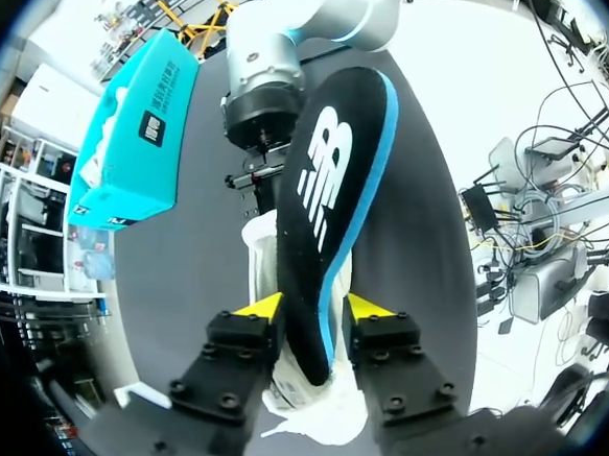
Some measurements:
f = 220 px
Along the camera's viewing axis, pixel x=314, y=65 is 29.5cm out.
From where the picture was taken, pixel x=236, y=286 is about 28.1cm away.
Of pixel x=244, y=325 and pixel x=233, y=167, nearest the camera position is pixel x=244, y=325.
